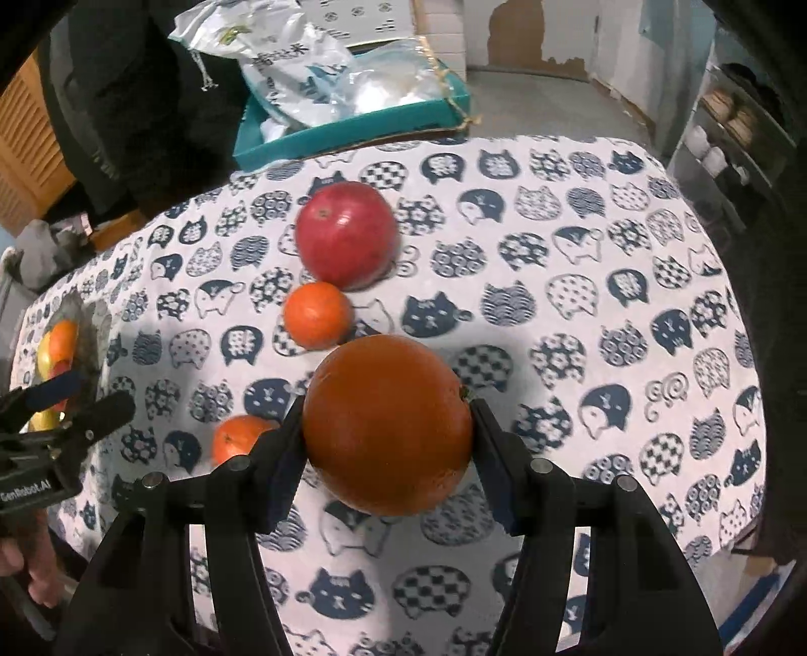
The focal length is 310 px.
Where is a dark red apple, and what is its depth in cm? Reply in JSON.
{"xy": [346, 233], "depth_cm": 18.1}
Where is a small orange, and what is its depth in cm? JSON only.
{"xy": [318, 315], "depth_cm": 18.3}
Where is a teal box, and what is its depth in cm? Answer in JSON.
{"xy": [429, 114], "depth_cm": 35.3}
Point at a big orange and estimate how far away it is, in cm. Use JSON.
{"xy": [388, 431], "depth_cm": 8.4}
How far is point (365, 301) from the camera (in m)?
0.223
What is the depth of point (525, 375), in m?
0.184
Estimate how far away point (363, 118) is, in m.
0.344
